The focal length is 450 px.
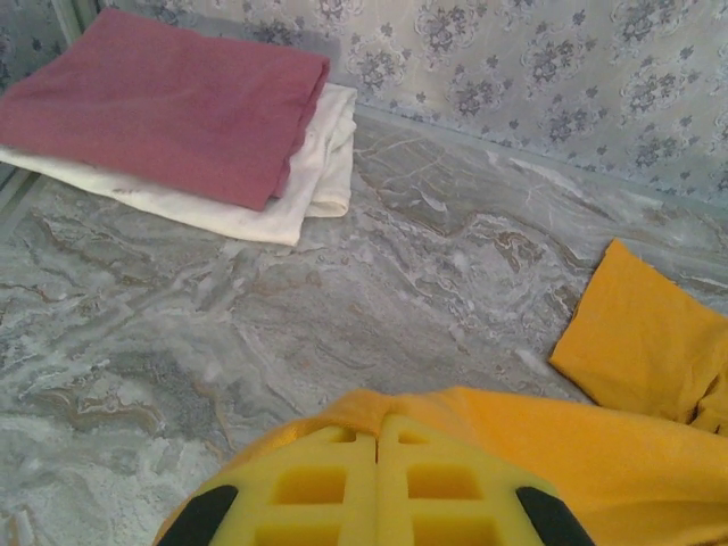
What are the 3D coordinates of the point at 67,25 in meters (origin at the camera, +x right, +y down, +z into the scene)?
(-0.313, -0.257, 0.458)

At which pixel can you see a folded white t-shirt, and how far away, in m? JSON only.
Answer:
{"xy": [319, 159], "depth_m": 0.419}

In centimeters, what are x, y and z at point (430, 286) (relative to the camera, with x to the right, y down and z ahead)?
(5.4, 1.1, 39.9)

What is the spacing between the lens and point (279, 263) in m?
0.377

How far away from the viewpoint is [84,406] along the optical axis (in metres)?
0.290

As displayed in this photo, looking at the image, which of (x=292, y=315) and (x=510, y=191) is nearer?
(x=292, y=315)

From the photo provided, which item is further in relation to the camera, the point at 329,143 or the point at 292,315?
the point at 329,143

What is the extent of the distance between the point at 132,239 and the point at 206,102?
0.141 meters

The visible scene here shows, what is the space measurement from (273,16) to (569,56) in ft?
1.006

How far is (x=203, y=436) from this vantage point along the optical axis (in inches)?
11.66

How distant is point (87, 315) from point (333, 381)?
186 mm

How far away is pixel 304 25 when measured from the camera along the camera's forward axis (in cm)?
46.2

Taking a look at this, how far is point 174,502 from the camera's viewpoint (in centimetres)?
27.3

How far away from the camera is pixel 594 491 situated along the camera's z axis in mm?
284

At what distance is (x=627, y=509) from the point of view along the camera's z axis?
11.15 inches

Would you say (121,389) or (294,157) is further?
(294,157)

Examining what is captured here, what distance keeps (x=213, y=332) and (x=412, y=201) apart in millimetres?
228

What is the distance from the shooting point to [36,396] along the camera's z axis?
0.286 m

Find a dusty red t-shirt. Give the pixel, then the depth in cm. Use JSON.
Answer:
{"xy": [171, 108], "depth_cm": 38.6}
